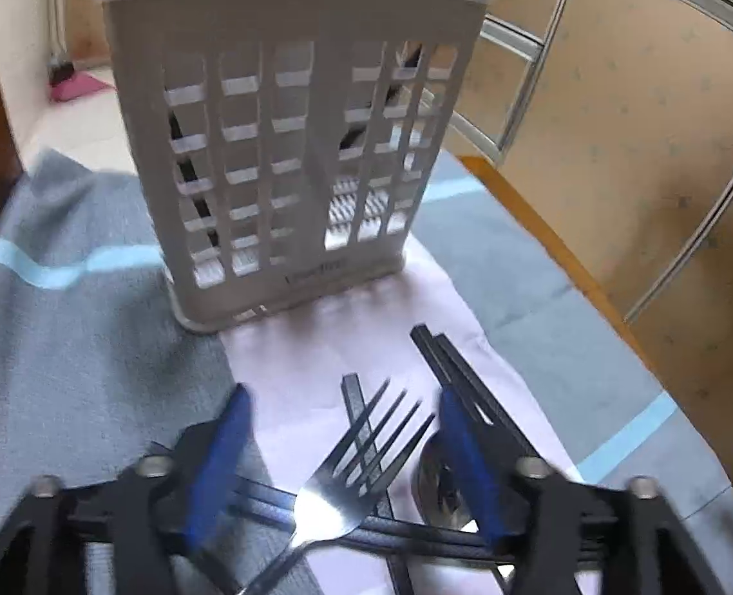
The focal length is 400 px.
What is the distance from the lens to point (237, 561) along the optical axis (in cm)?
12.0

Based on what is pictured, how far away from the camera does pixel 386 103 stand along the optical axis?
5.52 inches

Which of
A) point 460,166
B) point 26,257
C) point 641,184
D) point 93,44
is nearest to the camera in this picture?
point 26,257

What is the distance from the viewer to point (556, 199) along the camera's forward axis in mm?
646

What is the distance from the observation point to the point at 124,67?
0.08 meters

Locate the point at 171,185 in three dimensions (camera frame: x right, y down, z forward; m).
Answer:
(-0.066, -0.038, 0.118)

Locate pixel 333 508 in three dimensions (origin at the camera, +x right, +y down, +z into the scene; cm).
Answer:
(-1.2, 8.5, 14.2)

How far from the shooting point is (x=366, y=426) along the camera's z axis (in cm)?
16.8

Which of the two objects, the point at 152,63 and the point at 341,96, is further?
the point at 341,96

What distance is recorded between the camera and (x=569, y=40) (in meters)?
0.50

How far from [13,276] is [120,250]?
70 mm

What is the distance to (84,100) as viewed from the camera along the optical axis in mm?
1150

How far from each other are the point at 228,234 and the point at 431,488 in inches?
5.17

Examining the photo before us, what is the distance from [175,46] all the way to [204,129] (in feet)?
0.10

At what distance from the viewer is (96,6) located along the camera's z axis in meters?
1.15

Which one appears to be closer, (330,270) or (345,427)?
(345,427)

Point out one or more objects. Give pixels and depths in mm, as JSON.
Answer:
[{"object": "silver fork", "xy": [353, 475], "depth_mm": 153}, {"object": "spoon", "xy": [434, 488], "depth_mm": 146}]

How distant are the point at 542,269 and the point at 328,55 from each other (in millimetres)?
200
